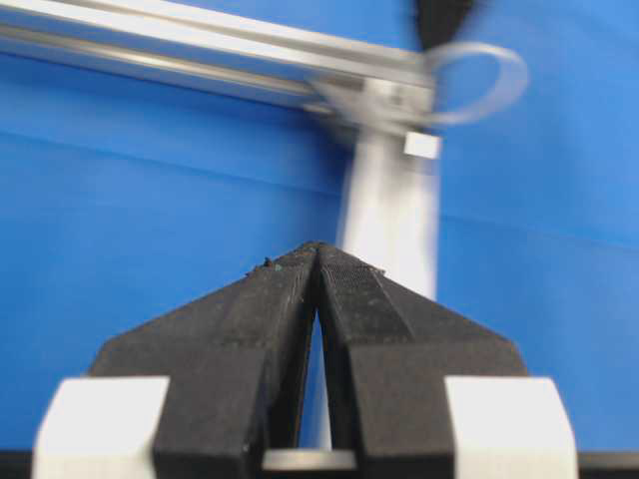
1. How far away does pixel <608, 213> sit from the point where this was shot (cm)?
32.8
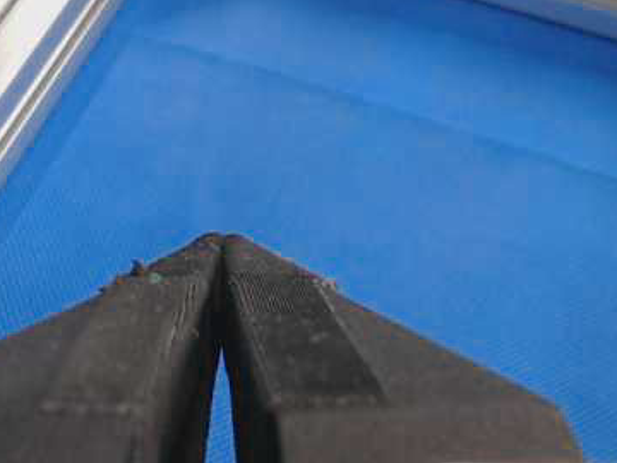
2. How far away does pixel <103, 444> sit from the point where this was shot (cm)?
7.1
